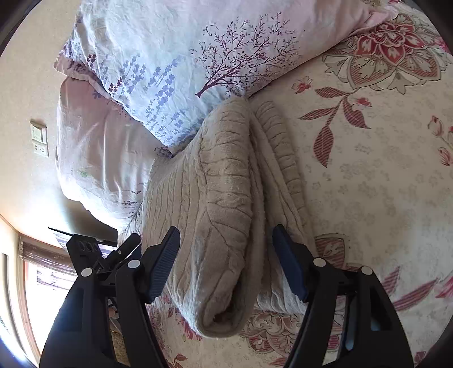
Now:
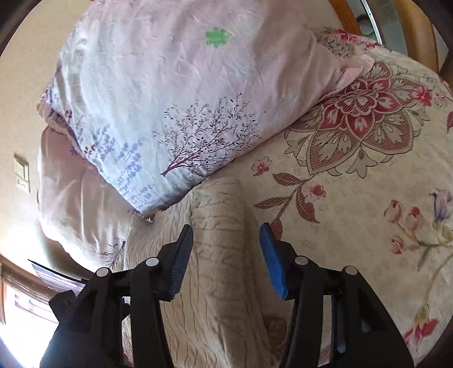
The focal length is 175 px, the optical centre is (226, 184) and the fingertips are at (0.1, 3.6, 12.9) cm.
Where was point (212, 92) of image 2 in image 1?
[253, 11]
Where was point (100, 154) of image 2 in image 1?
[127, 87]
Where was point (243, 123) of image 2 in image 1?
[284, 39]
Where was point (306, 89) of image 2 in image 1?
[340, 18]
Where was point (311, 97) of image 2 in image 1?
[345, 27]
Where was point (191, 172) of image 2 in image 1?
[229, 91]
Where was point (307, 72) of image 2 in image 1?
[340, 5]
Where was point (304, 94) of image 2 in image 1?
[339, 23]
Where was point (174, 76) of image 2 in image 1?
out of view
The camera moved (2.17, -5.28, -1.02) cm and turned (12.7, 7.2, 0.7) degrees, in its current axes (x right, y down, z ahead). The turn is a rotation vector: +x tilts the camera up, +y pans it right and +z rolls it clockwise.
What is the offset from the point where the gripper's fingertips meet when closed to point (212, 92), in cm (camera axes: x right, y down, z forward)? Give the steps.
Match in image 1: (253, 11)
Lens distortion: too large to triangulate
Estimated depth: about 15.0 cm
Right of the camera: about -1.3 cm
Down from the camera: about -8.7 cm
Offset = (right, down, depth) - fingertips = (-1.3, -8.7, 15.0) - (0.1, 3.6, 12.9) = (-1.4, -12.3, 2.1) cm
Between the fingers? no
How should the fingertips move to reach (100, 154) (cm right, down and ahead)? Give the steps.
Match in image 1: (127, 87)
Lens distortion: too large to triangulate
Estimated depth: about 22.5 cm
Right of the camera: about -20.2 cm
Down from the camera: about -4.8 cm
Offset = (right, down, depth) - fingertips = (-20.2, -4.8, 22.5) - (0.1, 3.6, 12.9) = (-20.3, -8.4, 9.6) cm
Between the fingers? no
